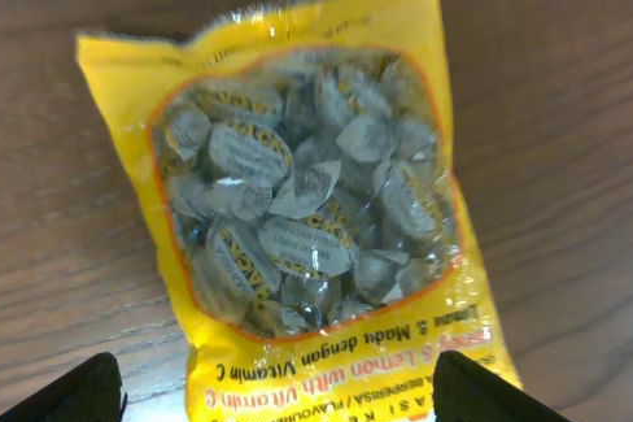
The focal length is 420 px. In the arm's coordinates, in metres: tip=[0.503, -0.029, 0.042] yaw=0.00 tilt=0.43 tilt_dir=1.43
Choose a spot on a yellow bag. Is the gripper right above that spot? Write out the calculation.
Yellow bag: pixel (330, 287)
Where the gripper would land: (266, 355)
Error right in the picture ≈ 0.018 m
Error up in the picture ≈ 0.020 m
Picture right, in the arm's axes = (cos(yaw), sin(yaw)) = (cos(0.00), sin(0.00)) = (1.000, 0.000)
Picture up, in the arm's axes = (-sin(yaw), cos(yaw)) = (0.000, 1.000)
Move = error right × picture right + error up × picture up = 0.018 × (1.000, 0.000) + 0.020 × (0.000, 1.000) = (0.018, 0.020) m
Target = tip + move = (0.503, -0.029) + (0.018, 0.020) = (0.521, -0.009) m
Distance to move = √(0.018² + 0.020²) = 0.027 m
Lined up (within 0.02 m)? 0.027 ≥ 0.02, so no
